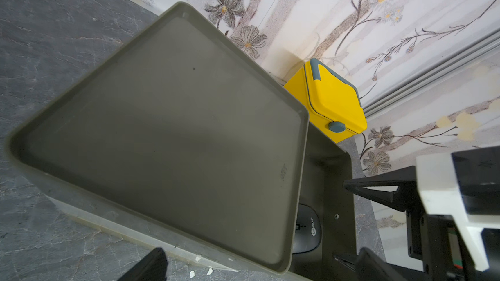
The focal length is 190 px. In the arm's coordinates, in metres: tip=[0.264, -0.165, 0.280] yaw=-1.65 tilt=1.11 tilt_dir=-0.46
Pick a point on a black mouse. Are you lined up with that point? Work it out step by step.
Black mouse: at (307, 224)
Where the gripper would land if it went straight down: (207, 259)
Offset right in the picture: about 0.141 m
Offset up in the picture: about 0.039 m
Picture right, in the arm's axes = (cos(yaw), sin(yaw)) = (cos(-1.65), sin(-1.65)) = (-0.079, -0.997)
Picture up, in the arm's axes = (-sin(yaw), cos(yaw)) = (0.997, -0.079)
Move = offset right * picture right + offset up * picture up = 0.141 * (-0.079, -0.997) + 0.039 * (0.997, -0.079) = (0.028, -0.144) m
Goal = tip + move = (0.264, -0.165) + (0.028, -0.144) = (0.292, -0.309) m
Length of the move = sqrt(0.028^2 + (-0.144)^2) = 0.147 m
Lined up (within 0.02 m)? 0.147 >= 0.02, so no
